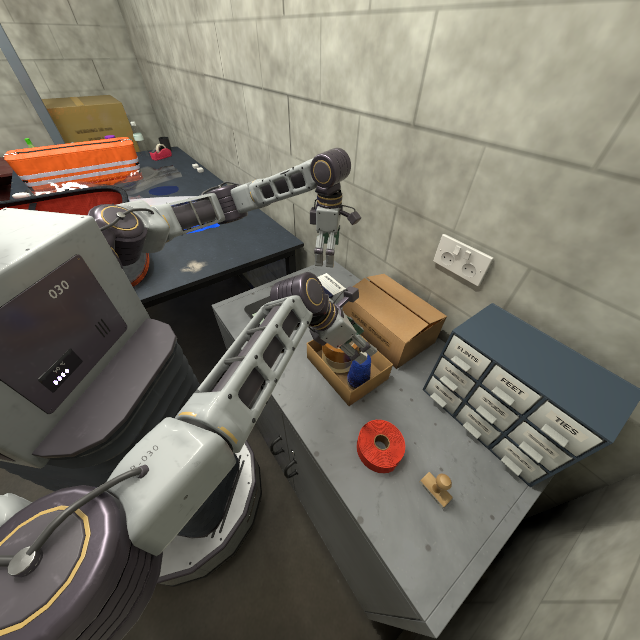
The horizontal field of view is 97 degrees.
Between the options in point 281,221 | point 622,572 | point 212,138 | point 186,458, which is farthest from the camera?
point 212,138

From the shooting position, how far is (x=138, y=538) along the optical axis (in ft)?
0.743

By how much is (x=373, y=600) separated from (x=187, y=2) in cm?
253.7

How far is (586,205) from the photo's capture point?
511 mm

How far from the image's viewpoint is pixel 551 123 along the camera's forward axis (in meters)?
0.504

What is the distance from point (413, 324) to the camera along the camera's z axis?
78.6 centimetres

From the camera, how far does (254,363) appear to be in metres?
0.348

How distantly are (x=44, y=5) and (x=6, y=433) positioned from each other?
134.34 inches

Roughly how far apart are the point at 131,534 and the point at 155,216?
664 millimetres

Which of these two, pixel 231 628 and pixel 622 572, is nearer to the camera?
pixel 622 572

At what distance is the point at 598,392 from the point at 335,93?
3.319ft

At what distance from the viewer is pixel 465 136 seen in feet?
2.051

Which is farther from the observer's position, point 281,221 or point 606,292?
point 281,221

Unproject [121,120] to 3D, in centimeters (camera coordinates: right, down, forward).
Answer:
(-161.8, -162.6, 230.4)

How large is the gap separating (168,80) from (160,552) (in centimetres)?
283.5

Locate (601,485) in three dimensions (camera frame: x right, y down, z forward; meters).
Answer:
(0.693, 0.407, 0.696)

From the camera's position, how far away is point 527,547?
0.767m

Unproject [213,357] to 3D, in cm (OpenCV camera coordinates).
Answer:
(-72.7, 25.6, 192.9)

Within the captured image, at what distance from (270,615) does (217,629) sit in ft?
0.638

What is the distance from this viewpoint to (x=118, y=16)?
2.334m

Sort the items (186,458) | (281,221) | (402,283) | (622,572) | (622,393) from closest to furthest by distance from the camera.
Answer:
(186,458)
(622,572)
(622,393)
(402,283)
(281,221)

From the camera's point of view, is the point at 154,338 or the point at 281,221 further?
the point at 281,221

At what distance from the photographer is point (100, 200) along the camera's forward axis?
143.2 cm
